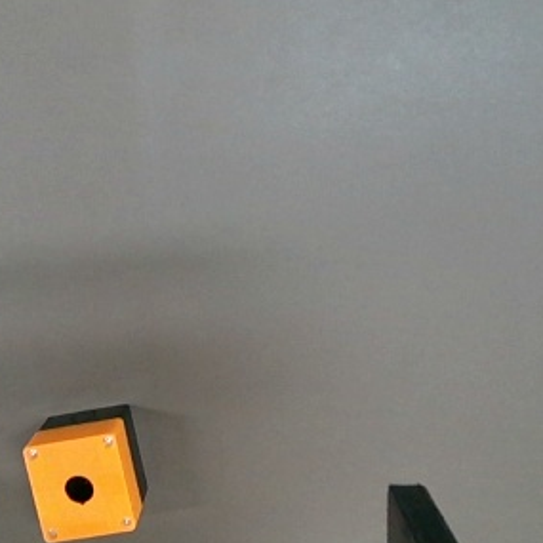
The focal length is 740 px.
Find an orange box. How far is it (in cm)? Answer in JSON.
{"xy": [82, 460], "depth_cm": 54.8}
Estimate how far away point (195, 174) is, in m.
0.577
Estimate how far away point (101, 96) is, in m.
0.574
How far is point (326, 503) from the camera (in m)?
0.604
